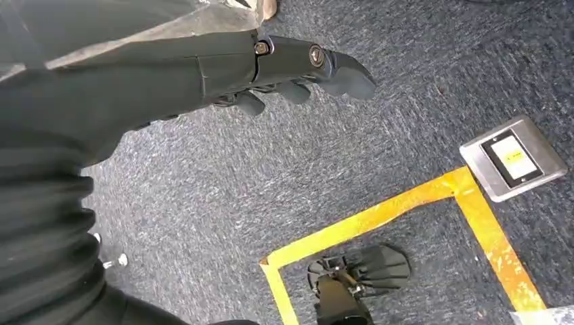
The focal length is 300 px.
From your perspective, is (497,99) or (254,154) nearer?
(497,99)

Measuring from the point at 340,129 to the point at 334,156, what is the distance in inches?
2.52

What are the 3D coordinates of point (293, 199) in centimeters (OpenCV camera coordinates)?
(1.9, 9.1, 75.9)

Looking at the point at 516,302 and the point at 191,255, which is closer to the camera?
the point at 516,302

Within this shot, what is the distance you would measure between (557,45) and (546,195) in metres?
0.256

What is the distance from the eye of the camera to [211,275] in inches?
35.95

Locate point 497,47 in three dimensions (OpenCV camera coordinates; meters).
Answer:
(0.390, -0.216, 0.537)

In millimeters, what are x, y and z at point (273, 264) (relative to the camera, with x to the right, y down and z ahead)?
(-33, 269, 788)

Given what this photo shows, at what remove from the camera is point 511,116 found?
52.6 cm

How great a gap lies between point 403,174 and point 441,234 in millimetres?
140

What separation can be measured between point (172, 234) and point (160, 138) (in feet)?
1.116

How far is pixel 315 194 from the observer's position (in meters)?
0.730

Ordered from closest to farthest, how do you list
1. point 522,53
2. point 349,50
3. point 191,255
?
point 522,53 → point 349,50 → point 191,255

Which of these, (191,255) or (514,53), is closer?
(514,53)

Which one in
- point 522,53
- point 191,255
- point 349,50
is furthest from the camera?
point 191,255

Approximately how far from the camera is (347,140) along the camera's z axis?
685mm

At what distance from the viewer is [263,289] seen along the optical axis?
2.654ft

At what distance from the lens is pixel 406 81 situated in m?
0.617

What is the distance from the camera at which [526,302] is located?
0.518 meters

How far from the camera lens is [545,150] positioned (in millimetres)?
499

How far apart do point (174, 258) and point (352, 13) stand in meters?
0.922

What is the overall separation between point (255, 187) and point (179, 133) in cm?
36.2

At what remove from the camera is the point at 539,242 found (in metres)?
0.509
